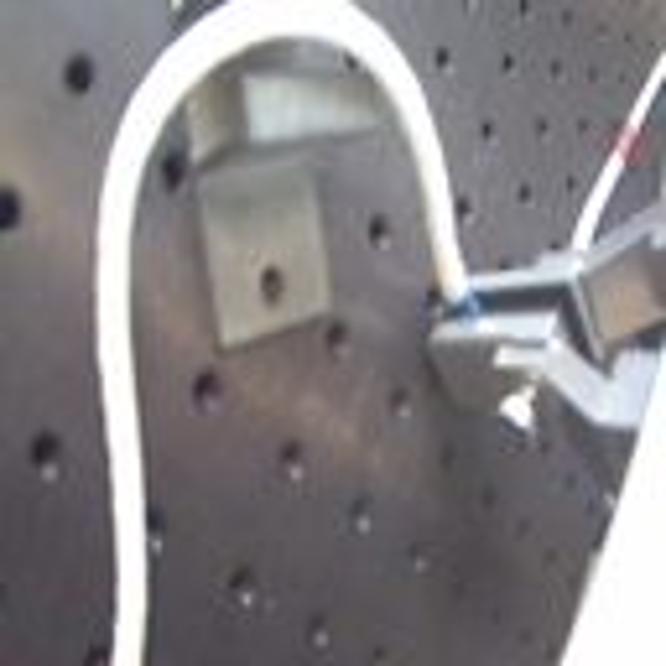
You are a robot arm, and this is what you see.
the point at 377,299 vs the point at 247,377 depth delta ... 21 mm.
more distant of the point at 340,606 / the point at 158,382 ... The point at 340,606.
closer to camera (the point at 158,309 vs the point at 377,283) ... The point at 158,309.
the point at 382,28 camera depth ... 134 mm.
